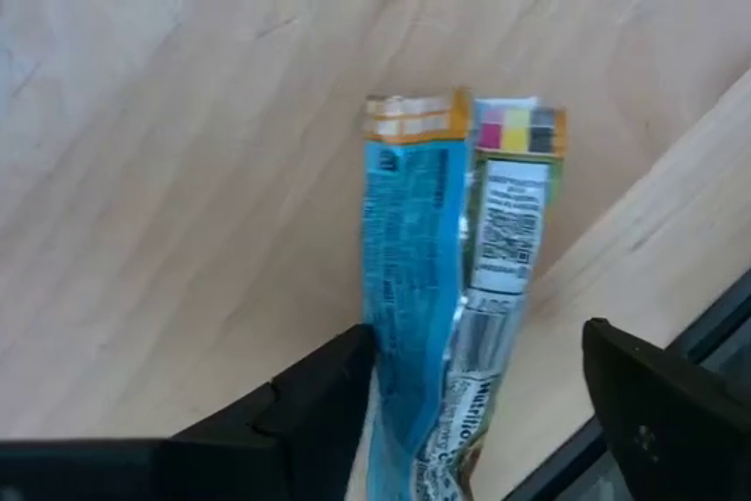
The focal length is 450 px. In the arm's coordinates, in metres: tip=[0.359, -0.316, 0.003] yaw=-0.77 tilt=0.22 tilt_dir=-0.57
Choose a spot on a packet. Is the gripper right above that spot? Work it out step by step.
Packet: at (463, 154)
Going straight down, the gripper lands at: (473, 335)
Error right in the image ≈ -0.006 m
Error up in the image ≈ 0.043 m
Image right, in the arm's axes = (cos(yaw), sin(yaw)) = (cos(-0.77), sin(-0.77)) = (0.718, -0.696)
Image up, in the arm's axes = (-sin(yaw), cos(yaw)) = (0.696, 0.718)
Move = error right × image right + error up × image up = -0.006 × (0.718, -0.696) + 0.043 × (0.696, 0.718) = (0.026, 0.035) m
New position = tip + move = (0.359, -0.316) + (0.026, 0.035) = (0.385, -0.281) m
Distance to move = √(0.026² + 0.035²) = 0.044 m
Lined up (within 0.02 m)? 0.044 ≥ 0.02, so no
